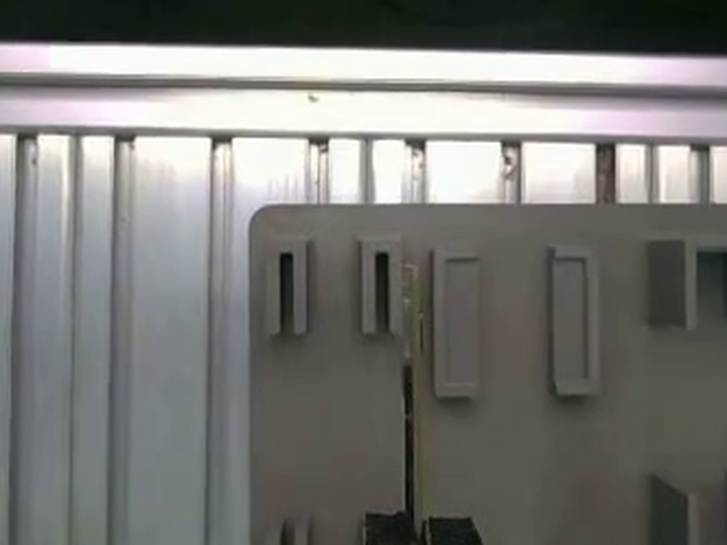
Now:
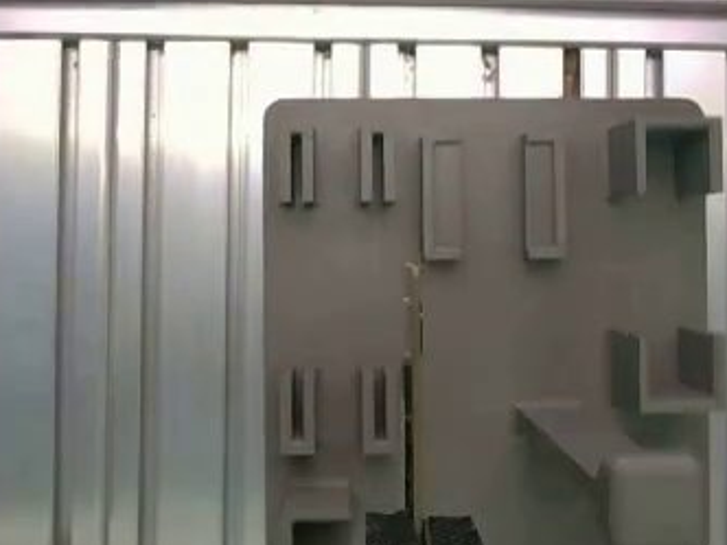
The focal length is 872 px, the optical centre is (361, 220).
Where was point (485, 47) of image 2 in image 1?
[505, 141]
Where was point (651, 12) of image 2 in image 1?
[696, 100]
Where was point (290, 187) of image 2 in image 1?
[279, 312]
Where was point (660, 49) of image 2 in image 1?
[707, 144]
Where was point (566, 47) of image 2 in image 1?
[598, 142]
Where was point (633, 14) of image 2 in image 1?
[676, 102]
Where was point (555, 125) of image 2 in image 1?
[587, 238]
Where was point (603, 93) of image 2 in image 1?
[642, 197]
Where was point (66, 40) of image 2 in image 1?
[22, 133]
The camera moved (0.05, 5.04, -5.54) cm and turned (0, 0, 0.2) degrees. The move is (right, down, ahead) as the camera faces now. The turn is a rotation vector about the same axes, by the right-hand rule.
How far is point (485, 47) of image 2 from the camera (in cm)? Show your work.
Match in image 1: (505, 141)
Lens distortion: small
With the camera's turn undone = (505, 141) rotated by (0, 0, -0.2) degrees = (505, 140)
Parallax in y = 140 - 47 = 93 px
Pixels from centre = 140 - 220 = -80 px
Depth = (focal length × move down - pixels from centre × move ahead) / parallax = (872 × 5.04 - (-80) × (-5.54)) / 93 = (4394.88 - 443.2) / 93 = 3951.68 / 93 = 42.5 cm
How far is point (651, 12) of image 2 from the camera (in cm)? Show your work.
Match in image 1: (696, 100)
Lens distortion: small
With the camera's turn undone = (696, 100) rotated by (0, 0, -0.2) degrees = (696, 99)
Parallax in y = 99 - 12 = 87 px
Pixels from centre = 99 - 220 = -121 px
Depth = (focal length × move down - pixels from centre × move ahead) / parallax = (872 × 5.04 - (-121) × (-5.54)) / 87 = (4394.88 - 670.34) / 87 = 3724.54 / 87 = 42.8 cm
